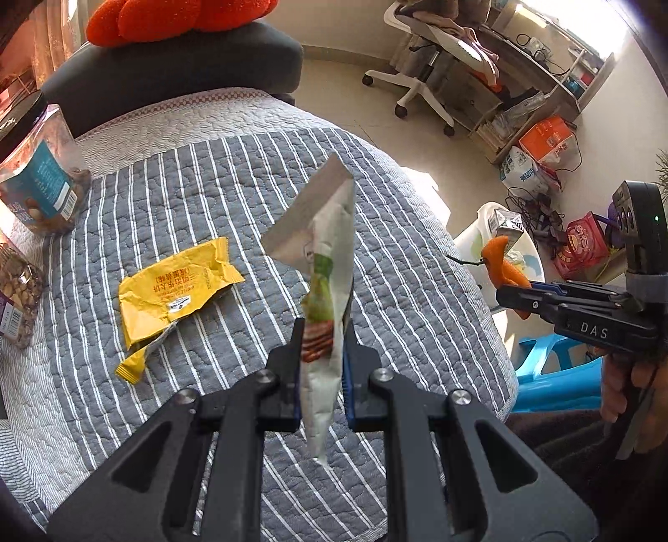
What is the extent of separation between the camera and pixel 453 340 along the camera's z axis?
0.256 meters

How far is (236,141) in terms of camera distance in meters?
0.280

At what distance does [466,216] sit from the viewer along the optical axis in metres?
0.805

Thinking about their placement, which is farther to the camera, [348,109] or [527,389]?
[348,109]

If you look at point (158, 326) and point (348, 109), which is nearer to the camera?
point (158, 326)

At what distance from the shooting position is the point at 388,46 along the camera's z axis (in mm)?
1128

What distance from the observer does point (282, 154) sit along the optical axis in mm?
292

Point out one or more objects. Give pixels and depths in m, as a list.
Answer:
- yellow wrapper (176,288): 0.193 m
- office chair (425,70): 0.934 m
- striped quilt (208,188): 0.250 m

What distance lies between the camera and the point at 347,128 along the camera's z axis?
0.809 metres

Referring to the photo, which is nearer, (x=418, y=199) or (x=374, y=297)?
(x=374, y=297)

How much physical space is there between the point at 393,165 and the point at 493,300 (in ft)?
0.828

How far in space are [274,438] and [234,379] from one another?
0.059m

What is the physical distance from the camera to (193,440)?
0.049 metres

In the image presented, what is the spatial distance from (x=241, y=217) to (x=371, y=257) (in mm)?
141

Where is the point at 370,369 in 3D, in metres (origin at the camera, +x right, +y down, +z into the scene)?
(0.015, 0.034, 0.078)

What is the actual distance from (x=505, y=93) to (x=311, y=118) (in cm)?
148.6

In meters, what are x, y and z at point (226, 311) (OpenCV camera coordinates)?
(-0.082, 0.039, 0.206)

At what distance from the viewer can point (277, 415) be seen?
0.201ft
